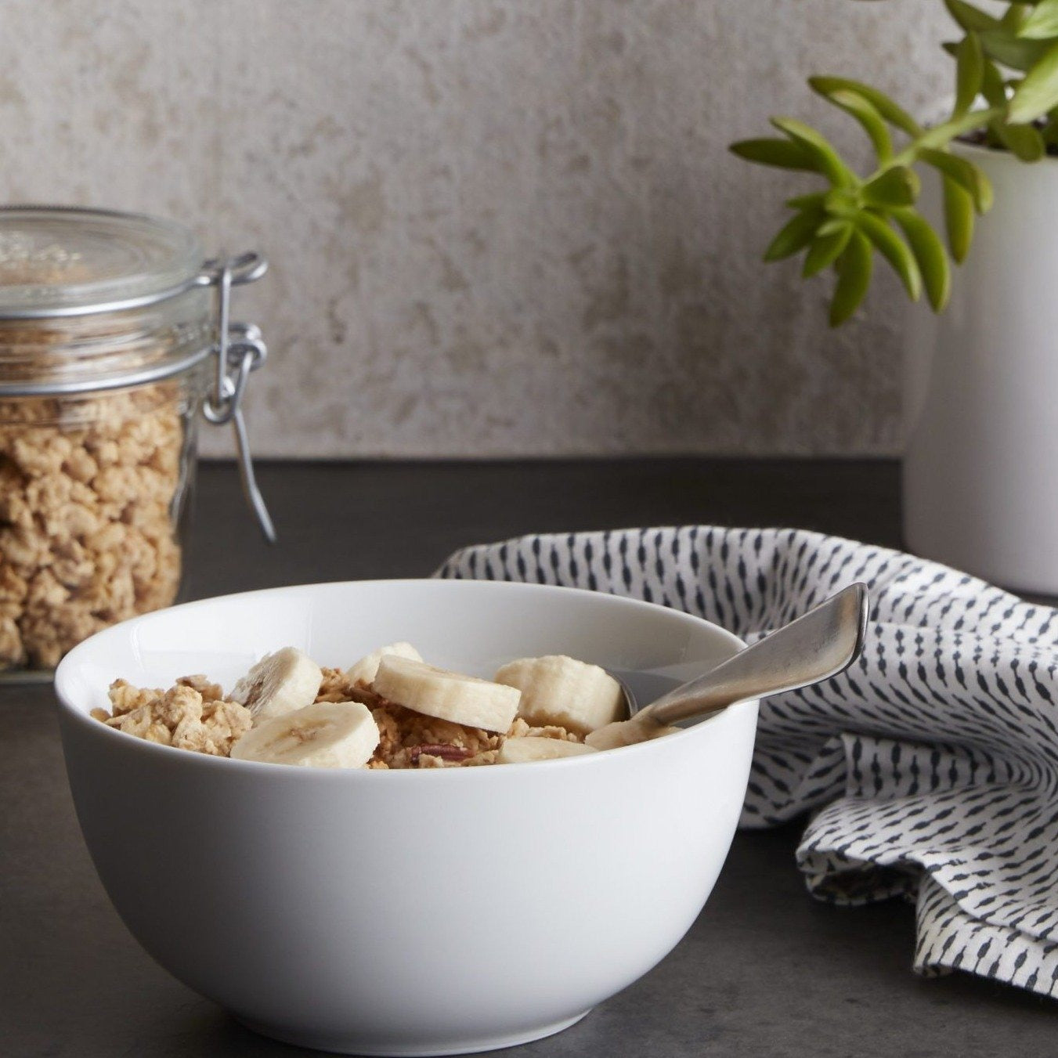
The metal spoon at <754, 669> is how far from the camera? 0.519 m
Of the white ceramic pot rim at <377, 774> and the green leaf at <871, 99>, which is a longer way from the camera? the green leaf
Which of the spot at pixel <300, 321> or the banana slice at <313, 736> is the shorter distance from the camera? the banana slice at <313, 736>
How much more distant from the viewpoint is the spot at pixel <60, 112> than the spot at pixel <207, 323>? 0.188 m
